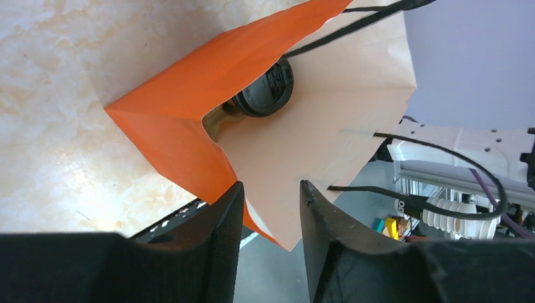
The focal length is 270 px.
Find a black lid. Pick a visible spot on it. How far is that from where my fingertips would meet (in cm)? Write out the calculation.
Where the fingertips would meet: pixel (271, 187), depth ≈ 14.9 cm
Black lid: pixel (262, 98), depth ≈ 34.0 cm
Ahead = object depth − fingertip depth = 34.0 − 14.9 = 19.1 cm
Right of the fingertips ≈ -1.1 cm
Down from the fingertips ≈ -8.6 cm
Total distance = √(ahead² + right² + down²) = √(19.1² + (-1.1)² + (-8.6)²) = 21.0 cm
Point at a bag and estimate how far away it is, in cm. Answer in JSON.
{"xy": [313, 143], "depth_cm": 29.8}
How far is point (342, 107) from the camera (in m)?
0.320
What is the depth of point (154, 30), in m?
0.354
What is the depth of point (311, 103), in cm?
35.8
